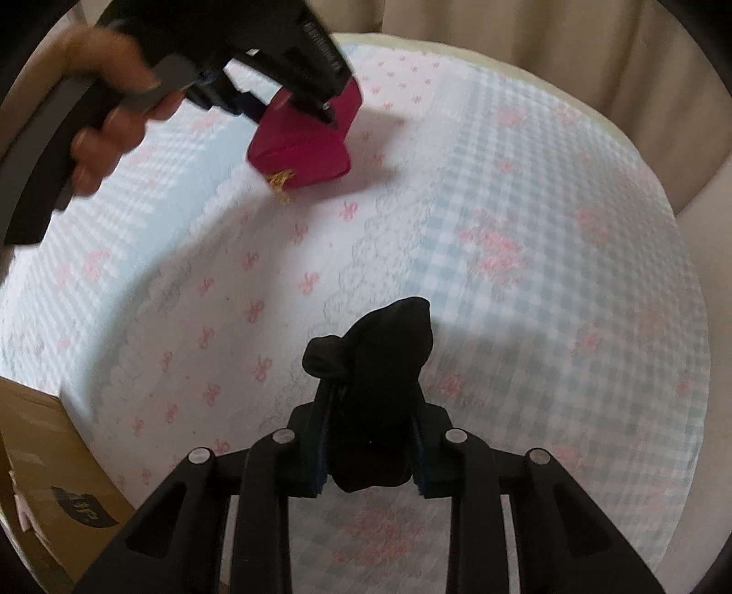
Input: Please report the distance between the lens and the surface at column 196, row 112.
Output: 26.1 centimeters
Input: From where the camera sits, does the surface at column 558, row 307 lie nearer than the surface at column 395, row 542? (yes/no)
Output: no
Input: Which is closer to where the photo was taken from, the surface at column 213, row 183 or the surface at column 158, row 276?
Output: the surface at column 158, row 276
